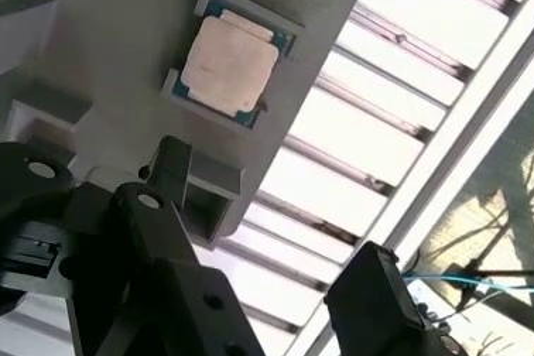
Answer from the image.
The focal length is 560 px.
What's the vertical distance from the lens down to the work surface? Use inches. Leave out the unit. 12.6
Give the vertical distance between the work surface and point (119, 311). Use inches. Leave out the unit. 9.4
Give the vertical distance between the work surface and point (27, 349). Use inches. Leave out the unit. 0.0
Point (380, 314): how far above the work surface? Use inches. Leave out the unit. 8.4
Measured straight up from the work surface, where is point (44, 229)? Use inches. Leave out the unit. 9.1
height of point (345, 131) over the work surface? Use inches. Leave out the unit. 0.0
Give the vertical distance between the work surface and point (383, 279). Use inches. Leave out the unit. 8.1
